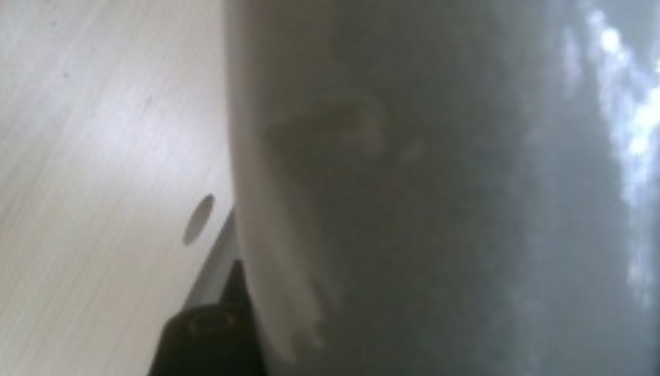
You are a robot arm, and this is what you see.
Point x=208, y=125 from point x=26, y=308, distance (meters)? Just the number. 0.187
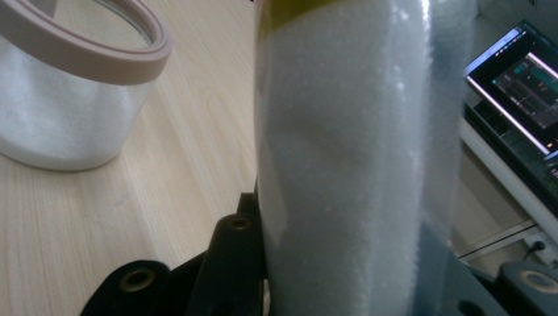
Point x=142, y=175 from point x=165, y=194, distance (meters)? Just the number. 0.021
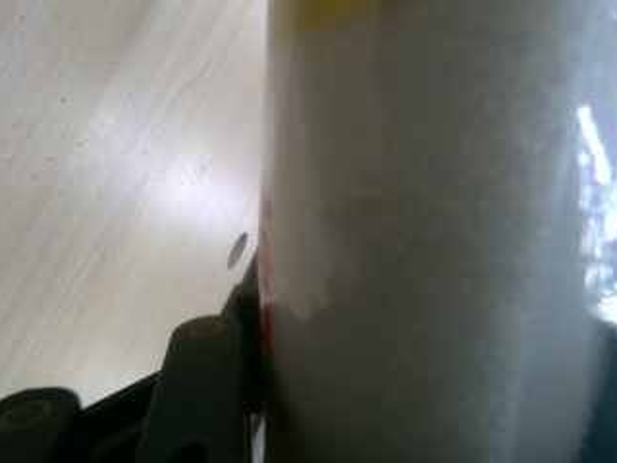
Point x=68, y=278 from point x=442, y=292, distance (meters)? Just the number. 0.233
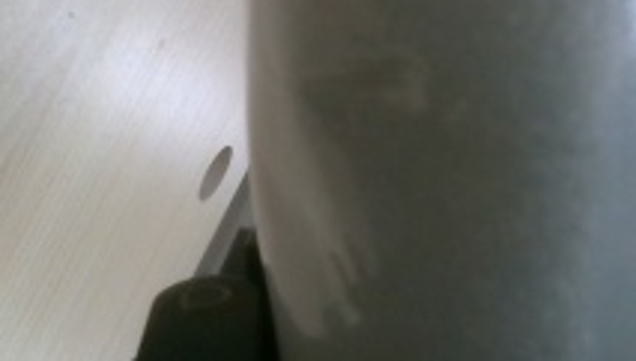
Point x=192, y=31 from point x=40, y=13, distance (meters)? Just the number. 0.133
